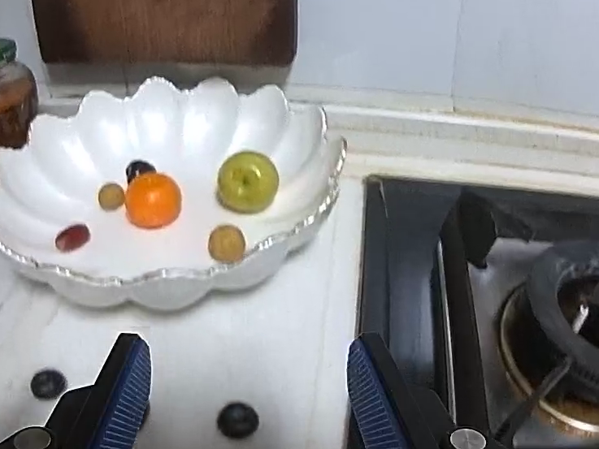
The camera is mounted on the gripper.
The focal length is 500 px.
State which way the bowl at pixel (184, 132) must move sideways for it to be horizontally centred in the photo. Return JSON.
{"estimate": "right"}
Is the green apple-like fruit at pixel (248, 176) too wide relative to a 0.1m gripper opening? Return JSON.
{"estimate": false}
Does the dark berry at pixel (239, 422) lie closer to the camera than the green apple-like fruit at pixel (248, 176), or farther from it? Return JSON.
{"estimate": "closer"}
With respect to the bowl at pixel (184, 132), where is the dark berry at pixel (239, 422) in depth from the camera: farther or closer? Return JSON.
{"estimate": "closer"}
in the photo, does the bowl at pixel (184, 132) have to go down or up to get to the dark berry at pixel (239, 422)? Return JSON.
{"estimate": "down"}
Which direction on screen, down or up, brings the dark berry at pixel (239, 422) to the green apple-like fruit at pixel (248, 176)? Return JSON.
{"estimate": "up"}
